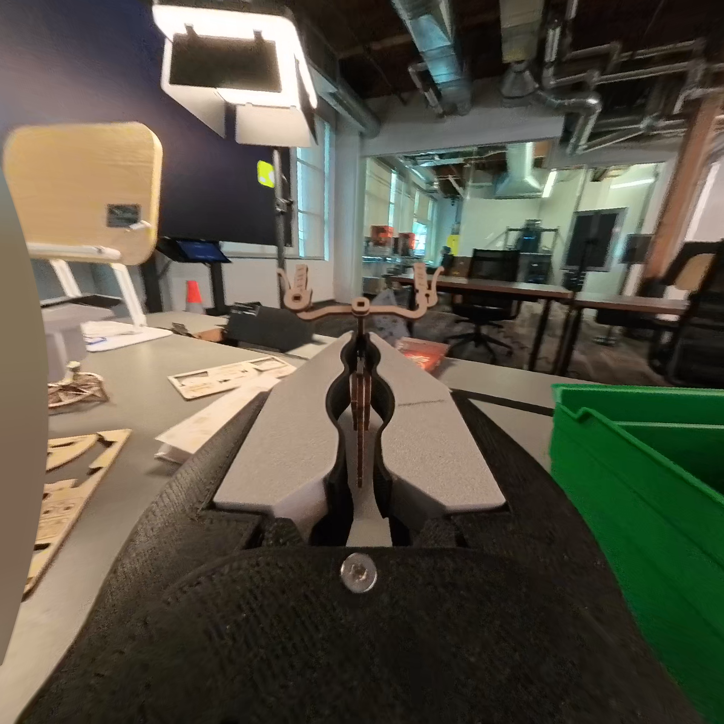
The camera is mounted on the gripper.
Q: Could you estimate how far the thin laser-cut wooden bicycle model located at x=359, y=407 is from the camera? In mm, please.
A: Roughly 139mm.
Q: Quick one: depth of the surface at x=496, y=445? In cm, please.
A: 8cm, roughly.
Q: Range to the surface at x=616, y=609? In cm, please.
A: Close to 5cm.
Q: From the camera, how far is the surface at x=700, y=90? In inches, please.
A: Approximately 120in.
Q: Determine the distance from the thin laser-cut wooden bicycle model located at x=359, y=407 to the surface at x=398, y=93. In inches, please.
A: My estimate is 221in.
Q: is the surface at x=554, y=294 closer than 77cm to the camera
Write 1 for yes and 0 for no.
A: 0
